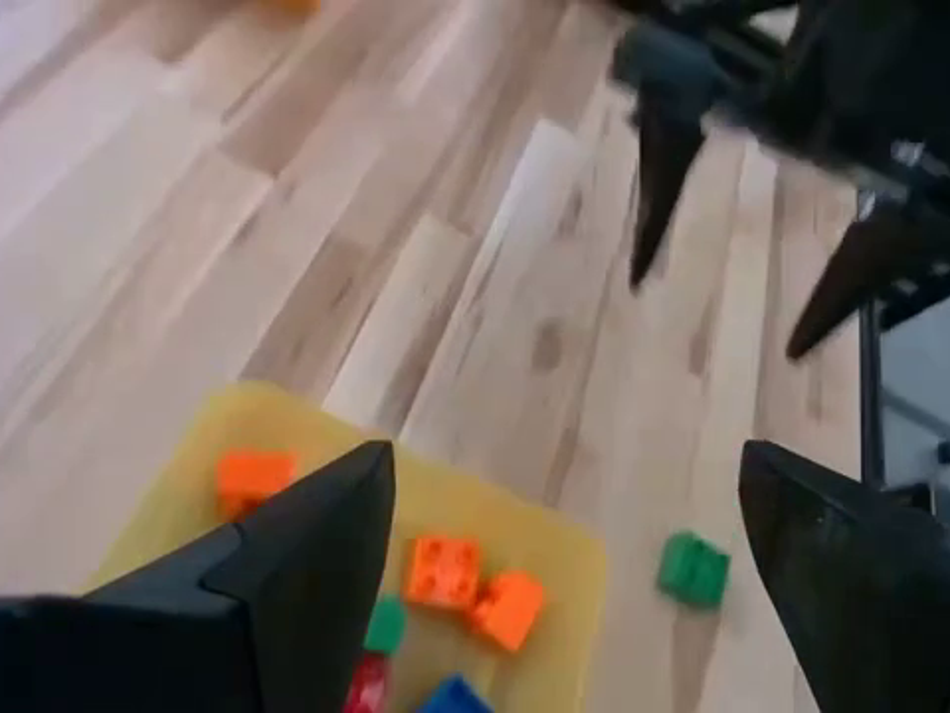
How far apart are the fingertips and the stray orange block at x=503, y=614 in centimeters? Answer: 21.3 cm, roughly.
Figure out the distance from the fingertips to the small green block at x=384, y=632. Answer in centimeters. Answer: Around 20.6 cm to the small green block at x=384, y=632.
